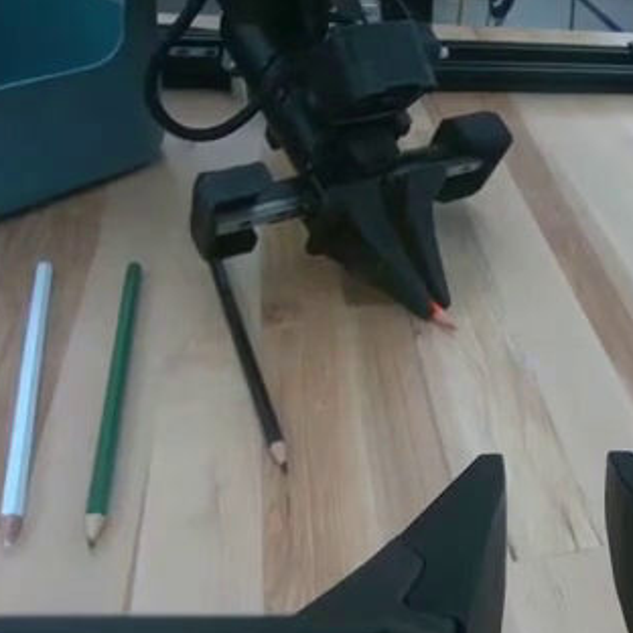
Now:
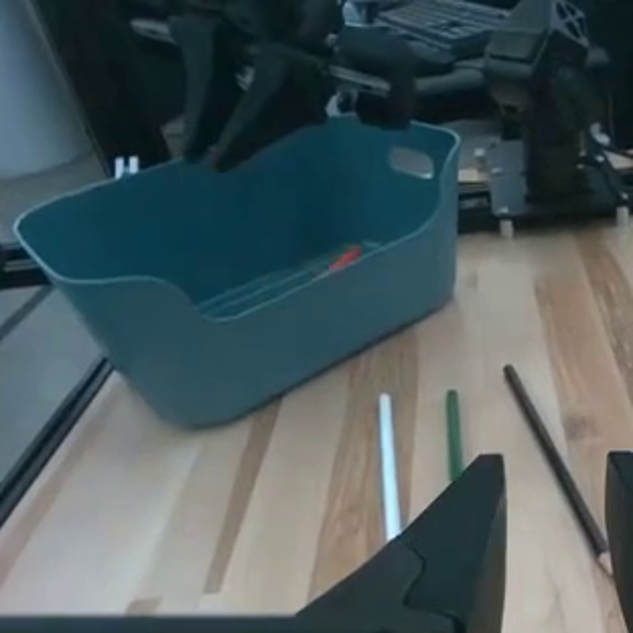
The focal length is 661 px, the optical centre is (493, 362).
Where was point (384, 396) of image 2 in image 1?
[44, 264]
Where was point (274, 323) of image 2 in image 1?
out of view
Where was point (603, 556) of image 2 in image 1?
[275, 446]
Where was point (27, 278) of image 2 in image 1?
out of view
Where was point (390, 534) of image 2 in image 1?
[20, 425]
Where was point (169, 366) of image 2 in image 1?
out of view
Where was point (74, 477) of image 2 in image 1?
out of view
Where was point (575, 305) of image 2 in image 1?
hidden
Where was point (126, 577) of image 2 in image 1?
out of view
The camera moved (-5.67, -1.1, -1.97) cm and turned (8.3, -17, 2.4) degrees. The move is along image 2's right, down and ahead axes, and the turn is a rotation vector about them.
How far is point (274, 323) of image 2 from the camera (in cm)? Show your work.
In image 1: out of view, so can't triangulate
Estimated depth ≈ 39.9 cm
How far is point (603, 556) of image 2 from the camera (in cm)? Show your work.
In image 1: (275, 446)
Lens distortion: small
Without the rotation = (275, 446) rotated by (-8.3, 17, -2.4) degrees = (481, 545)
Parallax in x = 481 - 603 = -122 px
Pixels from centre = 481 - 493 = -12 px
Depth = (focal length · move right - pixels from centre · move ahead) / parallax = (661 · (-5.67) - (-12) · (-1.97)) / (-122) = (-3747.87 - 23.64) / (-122) = -3771.51 / (-122) = 30.9 cm
